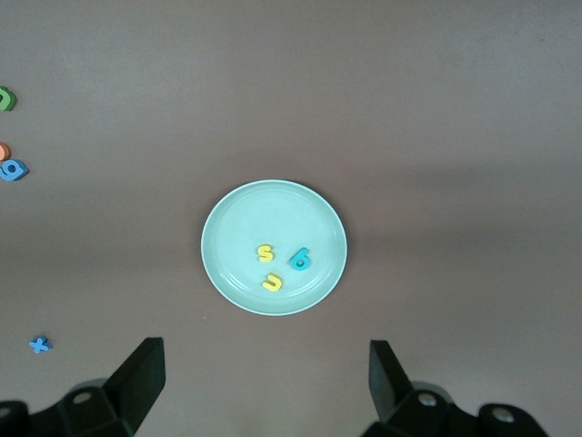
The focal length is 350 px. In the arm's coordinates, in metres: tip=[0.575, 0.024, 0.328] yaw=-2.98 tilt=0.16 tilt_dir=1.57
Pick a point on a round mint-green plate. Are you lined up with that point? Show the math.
Round mint-green plate: pixel (282, 214)
Going straight down, the gripper lands at: (288, 199)
Offset right in the image ≈ -0.009 m
Offset up in the image ≈ -0.021 m
Image right, in the arm's axes = (cos(yaw), sin(yaw)) = (cos(-2.98), sin(-2.98)) = (-0.987, -0.161)
Image up, in the arm's axes = (-sin(yaw), cos(yaw)) = (0.161, -0.987)
Move = offset right × image right + offset up × image up = -0.009 × (-0.987, -0.161) + (-0.021) × (0.161, -0.987) = (0.006, 0.022) m
New position = tip + move = (0.575, 0.024) + (0.006, 0.022) = (0.581, 0.046) m
Length of the move = √(0.006² + 0.022²) = 0.023 m
Lined up (within 0.02 m)? 0.023 ≥ 0.02, so no
